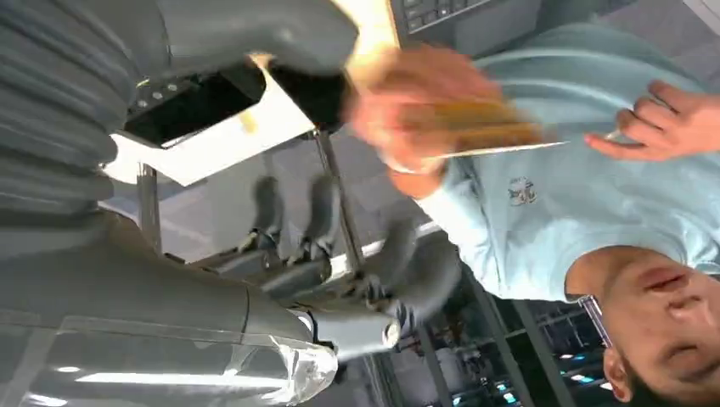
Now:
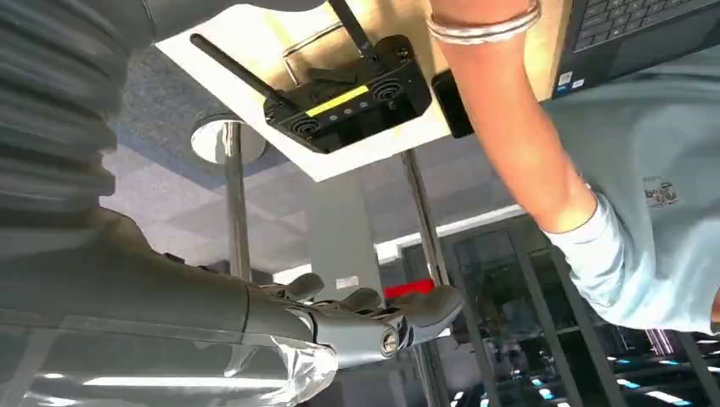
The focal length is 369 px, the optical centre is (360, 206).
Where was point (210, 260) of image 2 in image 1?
hidden
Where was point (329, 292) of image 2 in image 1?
hidden
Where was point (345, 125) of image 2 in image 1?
[169, 113]
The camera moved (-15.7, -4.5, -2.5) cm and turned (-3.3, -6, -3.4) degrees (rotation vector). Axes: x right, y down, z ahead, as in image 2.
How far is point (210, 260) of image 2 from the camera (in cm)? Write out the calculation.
Same point in image 1: hidden, so can't triangulate
Depth by eye: about 330.6 cm
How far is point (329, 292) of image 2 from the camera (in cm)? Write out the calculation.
Same point in image 1: hidden, so can't triangulate
Depth by eye: about 109.1 cm
